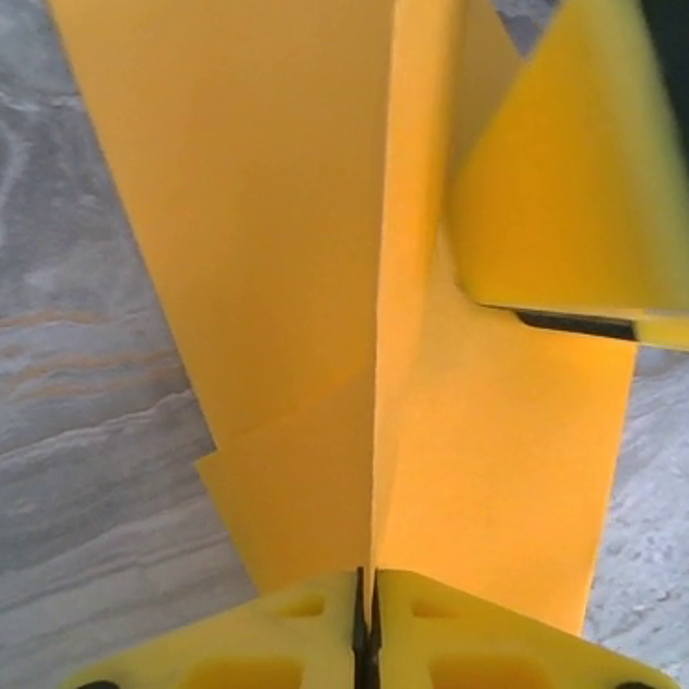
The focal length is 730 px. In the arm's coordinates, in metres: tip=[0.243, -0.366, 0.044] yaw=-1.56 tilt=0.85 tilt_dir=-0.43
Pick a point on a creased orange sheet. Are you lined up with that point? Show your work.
Creased orange sheet: pixel (246, 34)
Spot straight below the gripper: (294, 602)
Offset right in the image ≈ -0.014 m
Offset up in the image ≈ 0.101 m
Image right, in the arm's axes = (cos(yaw), sin(yaw)) = (cos(-1.56), sin(-1.56)) = (0.011, -1.000)
Image up, in the arm's axes = (-sin(yaw), cos(yaw)) = (1.000, 0.011)
Move = offset right * image right + offset up * image up = -0.014 * (0.011, -1.000) + 0.101 * (1.000, 0.011) = (0.101, 0.015) m
Goal = tip + move = (0.243, -0.366) + (0.101, 0.015) = (0.344, -0.351) m
Distance to move = sqrt(0.101^2 + 0.015^2) = 0.102 m
Lined up (within 0.02 m)? 0.102 >= 0.02, so no
